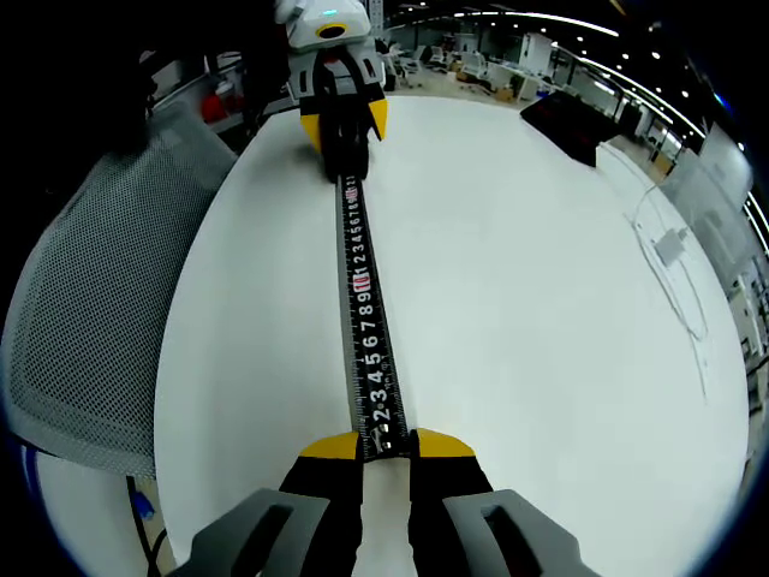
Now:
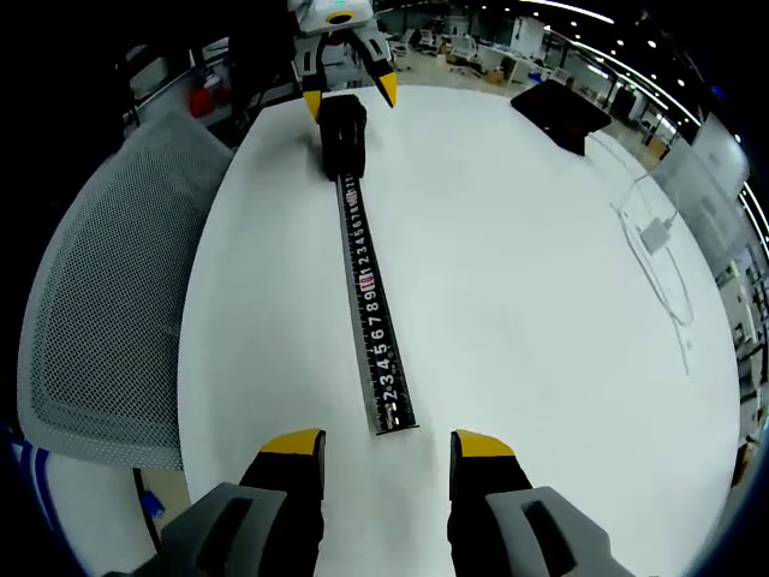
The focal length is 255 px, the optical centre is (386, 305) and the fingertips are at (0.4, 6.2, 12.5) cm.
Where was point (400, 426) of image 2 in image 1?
[392, 452]
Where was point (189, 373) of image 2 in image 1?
[168, 377]
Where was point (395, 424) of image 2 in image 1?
[387, 449]
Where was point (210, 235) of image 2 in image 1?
[205, 235]
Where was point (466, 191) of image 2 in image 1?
[474, 198]
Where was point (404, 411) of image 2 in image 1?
[398, 435]
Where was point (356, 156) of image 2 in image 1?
[358, 156]
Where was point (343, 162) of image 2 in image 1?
[344, 163]
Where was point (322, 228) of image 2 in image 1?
[319, 234]
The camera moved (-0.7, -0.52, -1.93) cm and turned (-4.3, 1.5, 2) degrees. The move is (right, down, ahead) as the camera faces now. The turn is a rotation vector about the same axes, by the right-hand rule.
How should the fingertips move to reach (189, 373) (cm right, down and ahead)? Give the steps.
In image 1: (168, 377)
Lens distortion: too large to triangulate
Depth ≈ 16.1 cm
Right of the camera ≈ -16.6 cm
Down from the camera ≈ 5.7 cm
Offset = (right, down, depth) − fingertips = (-16.6, 5.7, 16.1) − (0.4, 6.2, 12.5) = (-17.0, -0.5, 3.6) cm
Is that point where the fingertips would close? no
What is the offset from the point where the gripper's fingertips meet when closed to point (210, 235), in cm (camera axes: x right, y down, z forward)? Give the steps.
In image 1: (205, 235)
Lens distortion: too large to triangulate
Depth ≈ 22.0 cm
Right of the camera ≈ -19.0 cm
Down from the camera ≈ -7.6 cm
Offset = (right, down, depth) − fingertips = (-19.0, -7.6, 22.0) − (0.4, 6.2, 12.5) = (-19.4, -13.8, 9.5) cm
Is that point where the fingertips would close? no
